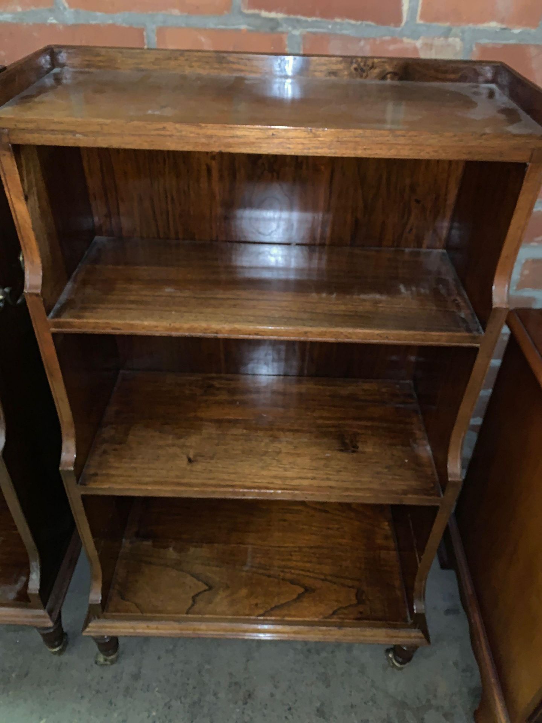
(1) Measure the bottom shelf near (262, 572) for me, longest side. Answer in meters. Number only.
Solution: 0.53
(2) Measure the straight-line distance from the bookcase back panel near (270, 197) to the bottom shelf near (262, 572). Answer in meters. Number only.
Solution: 0.66
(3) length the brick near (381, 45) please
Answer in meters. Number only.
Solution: 0.23
